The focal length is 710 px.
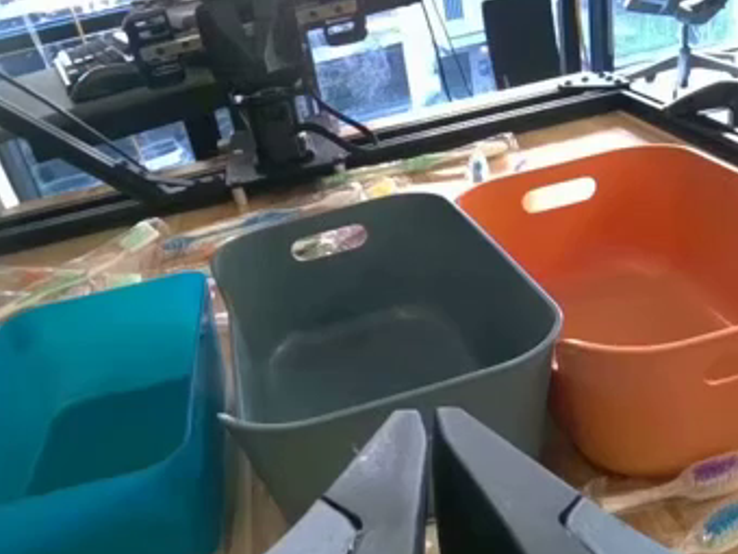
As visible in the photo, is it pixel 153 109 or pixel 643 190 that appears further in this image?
pixel 153 109

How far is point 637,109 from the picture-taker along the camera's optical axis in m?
0.749

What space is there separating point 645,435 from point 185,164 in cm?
67.8

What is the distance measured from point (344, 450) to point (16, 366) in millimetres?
257

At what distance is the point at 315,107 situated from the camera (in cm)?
79.7

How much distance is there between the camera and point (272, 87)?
2.323ft

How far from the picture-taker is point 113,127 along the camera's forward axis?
3.586 feet

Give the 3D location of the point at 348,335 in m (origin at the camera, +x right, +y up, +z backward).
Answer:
(-0.013, -0.037, -0.443)

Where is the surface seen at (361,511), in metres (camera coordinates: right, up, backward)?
(-0.001, -0.024, -0.070)

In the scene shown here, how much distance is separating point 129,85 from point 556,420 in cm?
96.0

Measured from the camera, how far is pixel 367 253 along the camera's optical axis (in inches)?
17.09

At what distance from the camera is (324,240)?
0.435m

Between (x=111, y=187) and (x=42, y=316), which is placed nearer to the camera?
(x=42, y=316)

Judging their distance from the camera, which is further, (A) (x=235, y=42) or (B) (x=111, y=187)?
(B) (x=111, y=187)

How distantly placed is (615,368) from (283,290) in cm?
22.9

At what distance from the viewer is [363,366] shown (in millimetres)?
412

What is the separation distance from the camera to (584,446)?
299 mm

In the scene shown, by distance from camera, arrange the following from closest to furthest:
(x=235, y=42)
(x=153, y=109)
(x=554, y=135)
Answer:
(x=235, y=42), (x=554, y=135), (x=153, y=109)

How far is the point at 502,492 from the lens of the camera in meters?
0.075

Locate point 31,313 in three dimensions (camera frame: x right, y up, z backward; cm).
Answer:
(-20.4, -2.2, -42.3)

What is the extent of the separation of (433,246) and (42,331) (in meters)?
0.244

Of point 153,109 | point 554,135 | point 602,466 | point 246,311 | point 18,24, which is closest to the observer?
point 602,466

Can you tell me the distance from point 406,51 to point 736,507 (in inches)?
130.39
